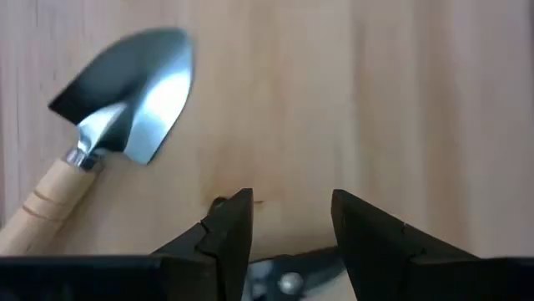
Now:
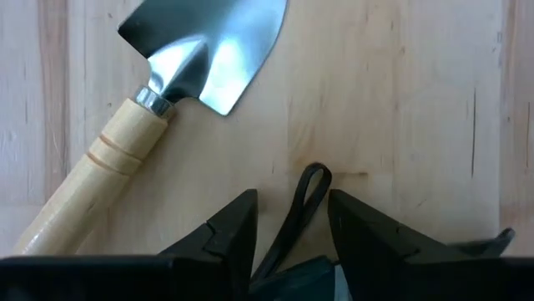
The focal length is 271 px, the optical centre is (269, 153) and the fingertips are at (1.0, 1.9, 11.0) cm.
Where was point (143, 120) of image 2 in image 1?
[73, 176]
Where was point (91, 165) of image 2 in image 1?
[26, 216]
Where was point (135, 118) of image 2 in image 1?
[66, 175]
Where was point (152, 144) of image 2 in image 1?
[81, 193]
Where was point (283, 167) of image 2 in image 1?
[197, 201]
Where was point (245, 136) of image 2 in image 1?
[163, 179]
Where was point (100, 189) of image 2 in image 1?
[35, 235]
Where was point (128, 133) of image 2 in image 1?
[59, 188]
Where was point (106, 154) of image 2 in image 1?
[40, 206]
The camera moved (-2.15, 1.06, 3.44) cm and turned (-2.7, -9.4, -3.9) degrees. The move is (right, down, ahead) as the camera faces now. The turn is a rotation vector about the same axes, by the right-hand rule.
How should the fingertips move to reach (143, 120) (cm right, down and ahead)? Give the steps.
Match in image 1: (73, 176)
Lens distortion: small
With the camera's turn undone = (73, 176) rotated by (2.7, 9.4, 3.9) degrees = (134, 151)
Parallax in y = 151 − 120 = 31 px
Pixels from centre = 151 − 153 = -2 px
Depth = (focal length × move down − pixels from centre × move ahead) ÷ parallax = (271 × 1.06 − (-2) × 3.44) ÷ 31 = (287.26 − (-6.88)) ÷ 31 = 294.14 ÷ 31 = 9.5 cm
Right of the camera = (x − centre x) × depth ÷ focal length = (143 − 269) × 9.5 ÷ 271 = -4.4 cm
Down from the camera = (y − centre y) × depth ÷ focal length = (120 − 153) × 9.5 ÷ 271 = -1.2 cm
Offset = (right, down, depth) − fingertips = (-4.4, -1.2, 9.5) − (1.0, 1.9, 11.0) = (-5.4, -3.1, -1.5) cm
Between the fingers? no
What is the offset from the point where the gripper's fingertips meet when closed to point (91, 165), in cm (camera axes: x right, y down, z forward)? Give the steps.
Match in image 1: (26, 216)
Lens distortion: small
With the camera's turn undone = (26, 216) rotated by (2.7, 9.4, 3.9) degrees = (95, 183)
Parallax in y = 183 − 165 = 18 px
Pixels from centre = 183 − 153 = 30 px
Depth = (focal length × move down − pixels from centre × move ahead) ÷ parallax = (271 × 1.06 − 30 × 3.44) ÷ 18 = (287.26 − 103.2) ÷ 18 = 184.06 ÷ 18 = 10.2 cm
Right of the camera = (x − centre x) × depth ÷ focal length = (91 − 269) × 10.2 ÷ 271 = -6.7 cm
Down from the camera = (y − centre y) × depth ÷ focal length = (165 − 153) × 10.2 ÷ 271 = 0.5 cm
Offset = (right, down, depth) − fingertips = (-6.7, 0.5, 10.2) − (1.0, 1.9, 11.0) = (-7.7, -1.4, -0.8) cm
Between the fingers? no
